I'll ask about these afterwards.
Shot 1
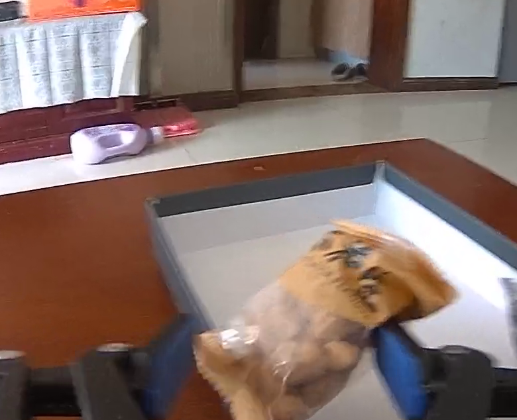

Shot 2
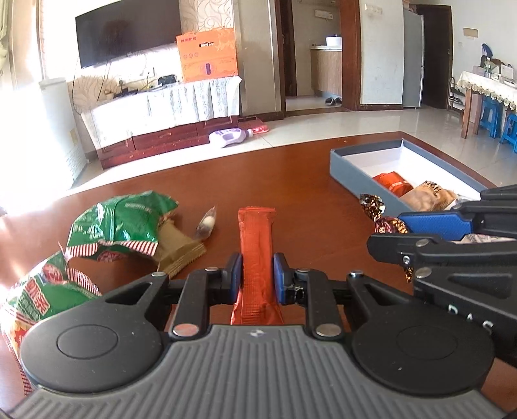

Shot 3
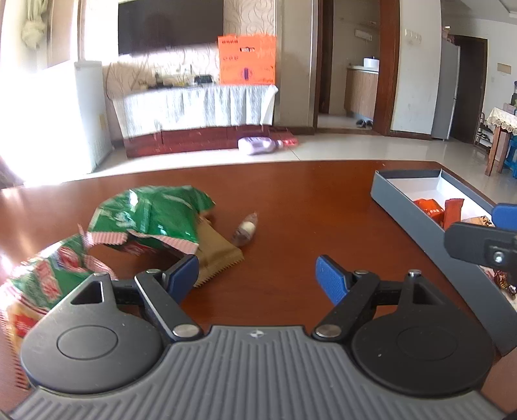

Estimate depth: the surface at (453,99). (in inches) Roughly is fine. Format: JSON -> {"result_in": 92}
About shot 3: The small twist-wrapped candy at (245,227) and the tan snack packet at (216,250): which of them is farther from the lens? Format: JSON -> {"result": "small twist-wrapped candy"}
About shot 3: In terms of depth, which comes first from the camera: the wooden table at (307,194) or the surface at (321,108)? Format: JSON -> {"result": "wooden table at (307,194)"}
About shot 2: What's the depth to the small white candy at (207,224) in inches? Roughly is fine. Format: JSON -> {"result_in": 10}
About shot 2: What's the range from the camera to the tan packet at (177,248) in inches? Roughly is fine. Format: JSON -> {"result_in": 9}
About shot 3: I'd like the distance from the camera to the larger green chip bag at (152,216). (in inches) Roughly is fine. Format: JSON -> {"result_in": 7}
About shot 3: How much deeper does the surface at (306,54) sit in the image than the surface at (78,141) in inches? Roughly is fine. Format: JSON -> {"result_in": 21}
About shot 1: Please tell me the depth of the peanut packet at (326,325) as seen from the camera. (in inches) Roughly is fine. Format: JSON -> {"result_in": 5}
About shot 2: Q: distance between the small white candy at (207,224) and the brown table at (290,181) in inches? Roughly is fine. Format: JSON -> {"result_in": 6}
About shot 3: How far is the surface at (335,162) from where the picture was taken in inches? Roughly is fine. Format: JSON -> {"result_in": 18}
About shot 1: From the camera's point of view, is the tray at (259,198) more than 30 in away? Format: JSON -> {"result": false}
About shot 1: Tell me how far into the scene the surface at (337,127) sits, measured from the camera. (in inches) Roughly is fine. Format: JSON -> {"result_in": 82}
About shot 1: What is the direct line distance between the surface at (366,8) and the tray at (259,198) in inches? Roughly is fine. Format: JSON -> {"result_in": 117}
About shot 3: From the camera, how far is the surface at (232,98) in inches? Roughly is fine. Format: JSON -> {"result_in": 64}
